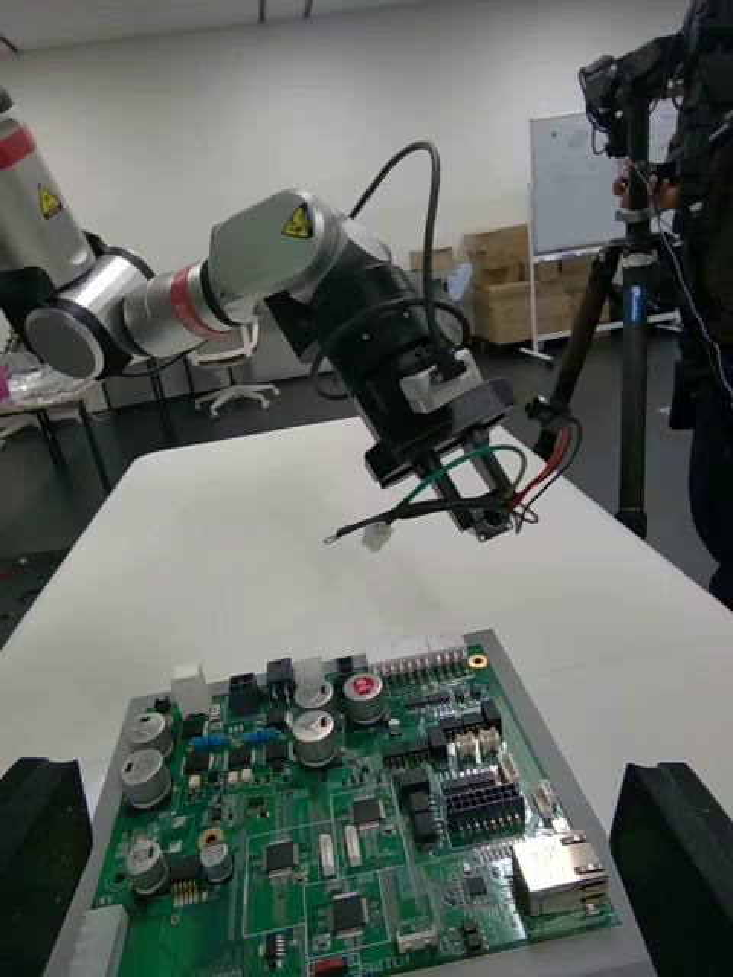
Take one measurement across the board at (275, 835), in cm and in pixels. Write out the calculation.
True span ~ 17.1 cm
Endpoints: (99, 873), (546, 779)
Span in pixels = sqrt((546 - 99)**2 + (873 - 779)**2) = 457 px
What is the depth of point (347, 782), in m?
0.243
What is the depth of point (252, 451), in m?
1.191
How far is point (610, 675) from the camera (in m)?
0.472
